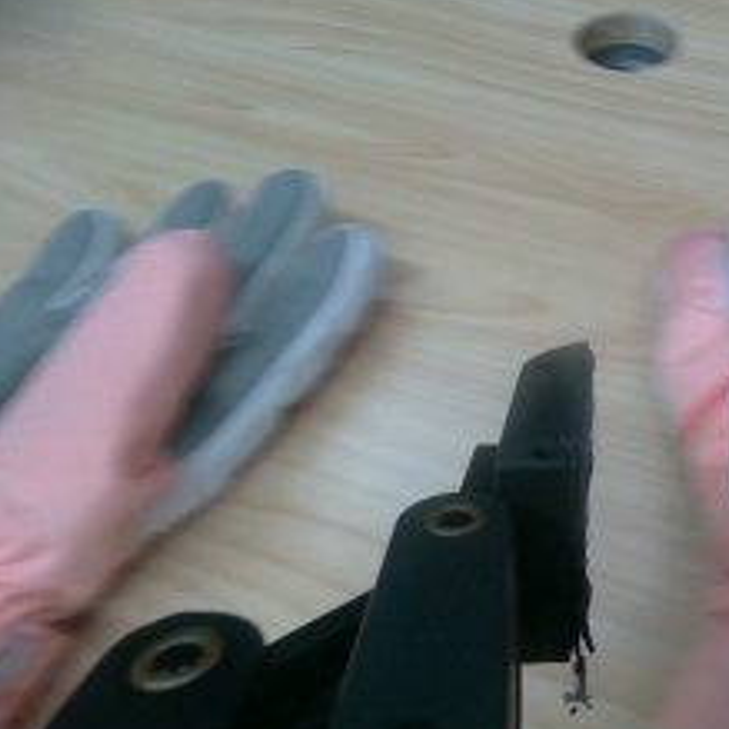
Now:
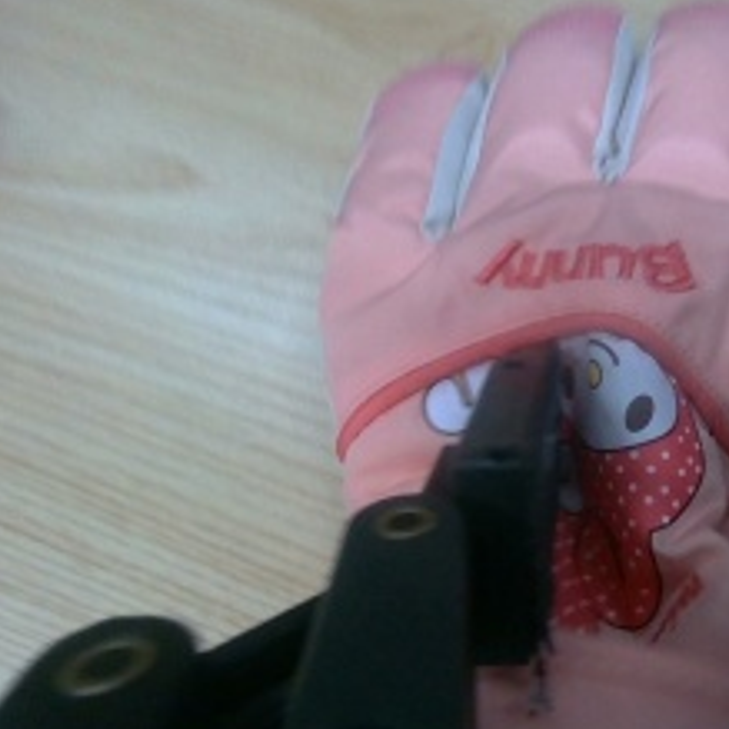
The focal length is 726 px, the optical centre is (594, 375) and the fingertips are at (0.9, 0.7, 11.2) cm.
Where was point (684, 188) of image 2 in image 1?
out of view
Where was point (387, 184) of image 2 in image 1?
[693, 293]
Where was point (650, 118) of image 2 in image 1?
out of view
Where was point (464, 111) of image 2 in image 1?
[720, 254]
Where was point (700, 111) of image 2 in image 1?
out of view
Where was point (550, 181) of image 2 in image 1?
out of view
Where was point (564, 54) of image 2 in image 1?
out of view
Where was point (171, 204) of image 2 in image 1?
[531, 321]
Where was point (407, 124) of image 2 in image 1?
[689, 263]
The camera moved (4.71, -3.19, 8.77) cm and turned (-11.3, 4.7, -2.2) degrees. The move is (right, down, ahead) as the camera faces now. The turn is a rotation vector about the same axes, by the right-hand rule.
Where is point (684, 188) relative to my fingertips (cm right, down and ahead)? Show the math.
In image 1: out of view, so can't triangulate
Depth ≈ 10.0 cm
Right of the camera = (x - centre x) · depth / focal length = (684 - 594) · 10.0 / 726 = 1.2 cm
Down from the camera = (y - centre y) · depth / focal length = (188 - 375) · 10.0 / 726 = -2.6 cm
Offset = (right, down, depth) - fingertips = (1.2, -2.6, 10.0) - (0.9, 0.7, 11.2) = (0.3, -3.3, -1.2) cm
Between the fingers? no
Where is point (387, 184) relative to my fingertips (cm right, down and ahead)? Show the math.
In image 1: (693, 293)
Lens distortion: small
With the camera's turn undone = (693, 293) rotated by (11.3, -4.7, 2.2) degrees = (642, 147)
Disparity in x = 642 - 387 = 255 px
Pixels from centre = 642 - 594 = 48 px
Depth = (focal length · move right - pixels from centre · move ahead) / disparity = (726 · 4.71 - 48 · 8.77) / 255 = (3419.46 - 420.96) / 255 = 2998.5 / 255 = 11.8 cm
Right of the camera = (x - centre x) · depth / focal length = (387 - 594) · 11.8 / 726 = -3.4 cm
Down from the camera = (y - centre y) · depth / focal length = (184 - 375) · 11.8 / 726 = -3.1 cm
Offset = (right, down, depth) - fingertips = (-3.4, -3.1, 11.8) - (0.9, 0.7, 11.2) = (-4.3, -3.8, 0.6) cm
Between the fingers? no
